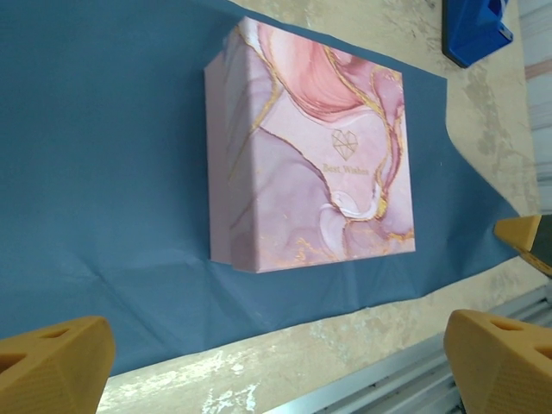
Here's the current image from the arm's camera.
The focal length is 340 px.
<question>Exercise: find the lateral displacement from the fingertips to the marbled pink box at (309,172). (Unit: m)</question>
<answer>Roughly 0.02 metres right for the marbled pink box at (309,172).</answer>
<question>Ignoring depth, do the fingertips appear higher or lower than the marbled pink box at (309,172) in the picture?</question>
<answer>In the picture, the fingertips appear lower than the marbled pink box at (309,172).</answer>
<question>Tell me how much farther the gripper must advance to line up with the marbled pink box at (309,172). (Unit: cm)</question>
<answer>Around 13 centimetres to go.</answer>
